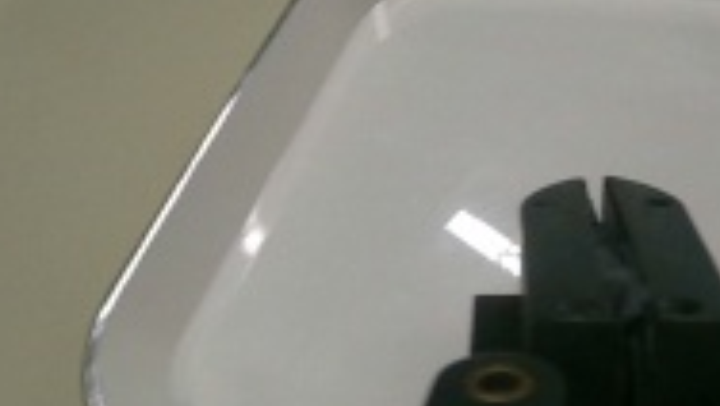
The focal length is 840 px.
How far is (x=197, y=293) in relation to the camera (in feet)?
0.67

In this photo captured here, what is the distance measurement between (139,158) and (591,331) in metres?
0.18

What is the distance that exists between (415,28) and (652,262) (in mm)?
154

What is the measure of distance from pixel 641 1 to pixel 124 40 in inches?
6.25

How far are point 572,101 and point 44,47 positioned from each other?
17.8cm

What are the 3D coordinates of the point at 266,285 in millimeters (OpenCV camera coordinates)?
(-20, 19, 199)

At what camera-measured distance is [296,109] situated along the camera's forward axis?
0.733ft

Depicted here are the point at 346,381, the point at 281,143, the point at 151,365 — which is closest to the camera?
the point at 346,381

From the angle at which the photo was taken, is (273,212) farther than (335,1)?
No

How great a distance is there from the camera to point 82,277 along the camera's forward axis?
22.4 centimetres

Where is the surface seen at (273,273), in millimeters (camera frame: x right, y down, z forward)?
(-19, 16, 200)

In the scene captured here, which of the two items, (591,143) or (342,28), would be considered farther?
(342,28)

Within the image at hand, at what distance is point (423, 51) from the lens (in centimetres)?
22.0

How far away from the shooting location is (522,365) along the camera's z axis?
0.07m

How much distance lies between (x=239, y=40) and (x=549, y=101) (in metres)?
0.10

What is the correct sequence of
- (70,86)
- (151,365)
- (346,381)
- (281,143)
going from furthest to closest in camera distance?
(70,86), (281,143), (151,365), (346,381)

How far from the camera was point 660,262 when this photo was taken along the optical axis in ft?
0.27

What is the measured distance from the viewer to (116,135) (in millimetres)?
250

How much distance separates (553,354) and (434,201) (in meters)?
0.12

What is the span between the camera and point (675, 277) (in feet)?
0.26

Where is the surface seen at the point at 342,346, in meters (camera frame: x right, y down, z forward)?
(-0.003, 0.031, 0.181)

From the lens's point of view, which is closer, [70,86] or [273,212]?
[273,212]

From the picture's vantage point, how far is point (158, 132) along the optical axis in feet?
0.80
